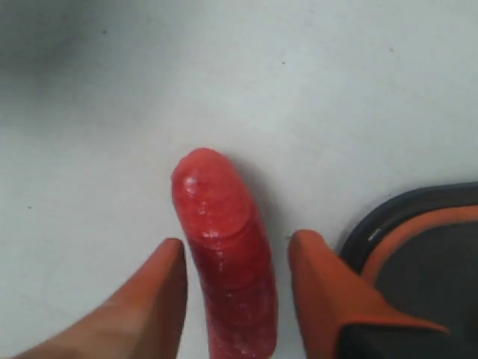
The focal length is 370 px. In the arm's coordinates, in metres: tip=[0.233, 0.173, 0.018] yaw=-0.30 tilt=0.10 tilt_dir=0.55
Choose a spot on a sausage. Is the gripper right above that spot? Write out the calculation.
Sausage: at (213, 203)
Where the gripper would land: (242, 265)
Gap right in the picture ≈ -0.011 m
Gap up in the picture ≈ 0.021 m
Picture right, in the arm's axes = (cos(yaw), sin(yaw)) = (cos(-0.30), sin(-0.30)) = (0.955, -0.296)
Picture up, in the arm's axes = (-sin(yaw), cos(yaw)) = (0.296, 0.955)
Move = gap right * picture right + gap up * picture up = -0.011 * (0.955, -0.296) + 0.021 * (0.296, 0.955) = (-0.004, 0.023) m
New position = tip + move = (0.233, 0.173) + (-0.004, 0.023) = (0.229, 0.196) m
Length of the move = sqrt((-0.004)^2 + 0.023^2) = 0.023 m
Lined up (within 0.02 m)? 0.023 >= 0.02, so no
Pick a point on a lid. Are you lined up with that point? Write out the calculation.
Lid: at (426, 276)
Where the gripper would land: (242, 265)
Gap right in the picture ≈ 0.085 m
Gap up in the picture ≈ -0.026 m
Picture right, in the arm's axes = (cos(yaw), sin(yaw)) = (cos(-0.30), sin(-0.30)) = (0.955, -0.296)
Picture up, in the arm's axes = (-sin(yaw), cos(yaw)) = (0.296, 0.955)
Move = gap right * picture right + gap up * picture up = 0.085 * (0.955, -0.296) + (-0.026) * (0.296, 0.955) = (0.073, -0.050) m
New position = tip + move = (0.233, 0.173) + (0.073, -0.050) = (0.306, 0.123) m
Length of the move = sqrt(0.073^2 + (-0.050)^2) = 0.088 m
Lined up (within 0.02 m)? 0.088 >= 0.02, so no
